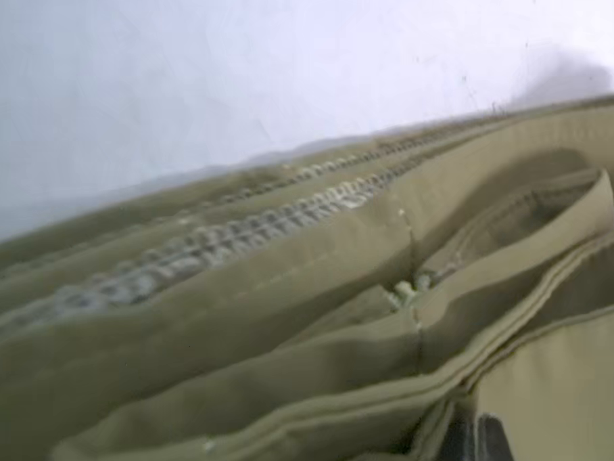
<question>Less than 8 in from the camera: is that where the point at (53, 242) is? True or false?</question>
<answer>true</answer>
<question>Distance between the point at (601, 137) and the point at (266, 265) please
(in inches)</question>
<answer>roughly 4 in</answer>
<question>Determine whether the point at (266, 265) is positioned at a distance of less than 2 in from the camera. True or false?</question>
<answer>false</answer>
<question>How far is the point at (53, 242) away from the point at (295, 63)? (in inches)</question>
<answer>roughly 2 in</answer>
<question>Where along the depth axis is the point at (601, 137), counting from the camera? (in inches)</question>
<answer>roughly 4 in</answer>
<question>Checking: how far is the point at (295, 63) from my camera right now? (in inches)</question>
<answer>roughly 4 in</answer>
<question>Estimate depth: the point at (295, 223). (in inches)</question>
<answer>roughly 4 in</answer>
